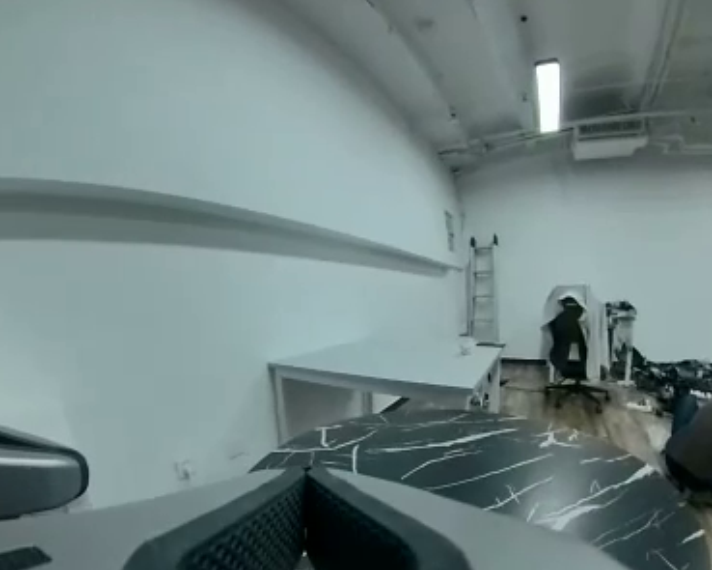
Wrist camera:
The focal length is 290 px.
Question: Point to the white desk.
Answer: (384, 385)

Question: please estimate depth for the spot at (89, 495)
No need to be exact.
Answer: I'd say 0.6 m.

